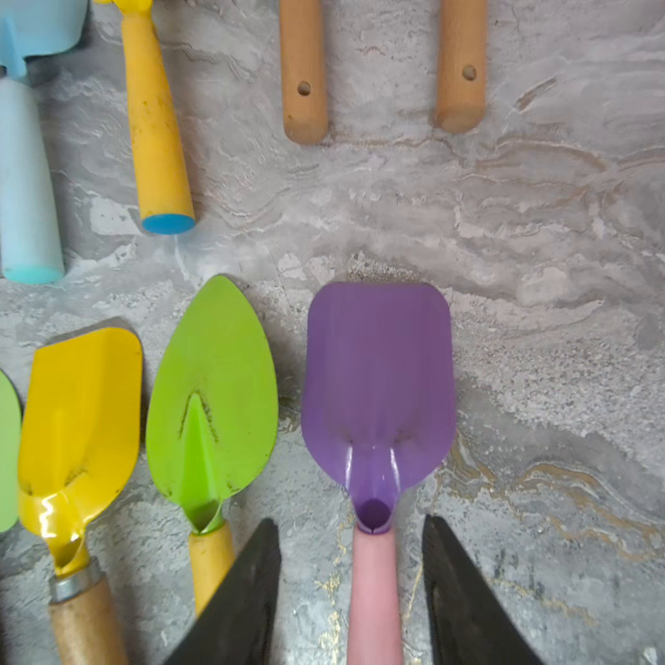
Leave the leftmost of the two items and take the other. Which one gets taken, the yellow shovel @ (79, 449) or the pink handle?
The pink handle.
Seen from in front of a backlit sign showing this photo, does the pink handle appear to the right or left of the yellow shovel?
Right.
If the photo is rotated 90 degrees clockwise, which ends up farther right: the pink handle or the yellow shovel?
The yellow shovel.
